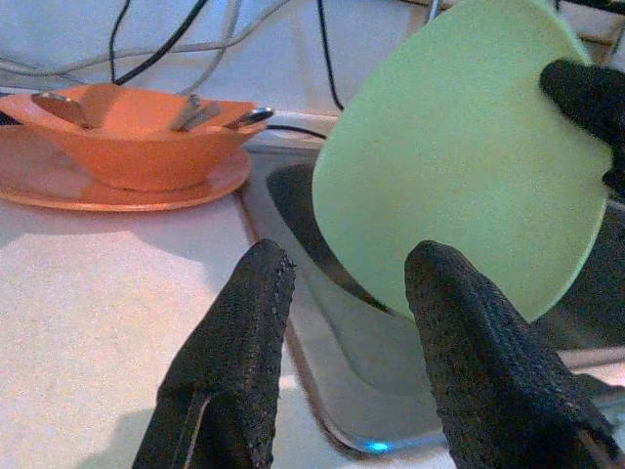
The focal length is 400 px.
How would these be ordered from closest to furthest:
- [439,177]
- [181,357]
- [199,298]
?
[181,357], [199,298], [439,177]

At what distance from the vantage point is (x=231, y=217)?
0.977 feet

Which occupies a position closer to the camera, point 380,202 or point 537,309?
point 537,309

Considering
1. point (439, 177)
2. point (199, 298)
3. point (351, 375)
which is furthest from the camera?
point (439, 177)

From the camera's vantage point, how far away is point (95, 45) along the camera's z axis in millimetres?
423

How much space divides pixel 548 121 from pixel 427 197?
8.2 cm

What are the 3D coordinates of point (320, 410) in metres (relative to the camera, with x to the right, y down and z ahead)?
(0.002, 0.066, 0.149)

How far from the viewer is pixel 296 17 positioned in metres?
0.477

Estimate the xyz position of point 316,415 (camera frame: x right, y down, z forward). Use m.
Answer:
(0.000, 0.068, 0.149)

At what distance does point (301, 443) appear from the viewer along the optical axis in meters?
0.136

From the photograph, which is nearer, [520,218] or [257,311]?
[257,311]

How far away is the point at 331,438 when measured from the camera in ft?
0.467

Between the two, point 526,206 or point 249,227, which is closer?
point 526,206

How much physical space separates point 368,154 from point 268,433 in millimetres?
270

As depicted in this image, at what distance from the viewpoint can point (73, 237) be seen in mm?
237

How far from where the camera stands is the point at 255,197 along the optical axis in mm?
340

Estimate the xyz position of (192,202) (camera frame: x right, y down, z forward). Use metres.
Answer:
(-0.085, -0.023, 0.271)

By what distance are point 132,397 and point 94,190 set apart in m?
0.186

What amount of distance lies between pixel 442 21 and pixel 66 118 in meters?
0.290

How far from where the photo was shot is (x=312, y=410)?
0.150m

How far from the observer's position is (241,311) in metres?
0.071

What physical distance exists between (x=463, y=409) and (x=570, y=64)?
0.233m

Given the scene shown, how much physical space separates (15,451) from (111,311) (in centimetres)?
7.1
